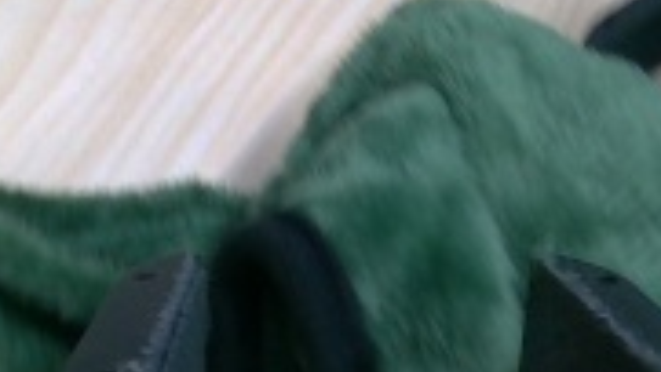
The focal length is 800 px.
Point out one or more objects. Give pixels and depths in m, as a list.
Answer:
- dark cuff (297, 359): 0.132 m
- garment (542, 213): 0.158 m

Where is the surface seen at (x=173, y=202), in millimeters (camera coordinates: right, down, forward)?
(-35, 4, 177)

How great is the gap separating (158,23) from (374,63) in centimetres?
9.9

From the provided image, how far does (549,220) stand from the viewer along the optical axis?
158 millimetres

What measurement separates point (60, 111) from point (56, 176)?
0.076 feet

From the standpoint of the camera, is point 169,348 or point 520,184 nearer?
point 169,348

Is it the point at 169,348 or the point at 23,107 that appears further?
the point at 23,107

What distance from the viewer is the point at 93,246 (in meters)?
0.17

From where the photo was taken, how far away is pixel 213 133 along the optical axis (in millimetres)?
222

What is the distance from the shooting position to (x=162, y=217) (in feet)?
0.57

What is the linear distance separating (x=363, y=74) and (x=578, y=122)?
45 mm

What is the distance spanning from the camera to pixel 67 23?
9.32 inches

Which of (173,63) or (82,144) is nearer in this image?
(82,144)

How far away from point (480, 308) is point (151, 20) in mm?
151

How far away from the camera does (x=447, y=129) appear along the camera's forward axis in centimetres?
15.8

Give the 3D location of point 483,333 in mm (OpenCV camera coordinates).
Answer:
(27, 27, 141)

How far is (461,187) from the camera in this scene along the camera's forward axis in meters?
0.15

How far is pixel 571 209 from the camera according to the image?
0.16 m
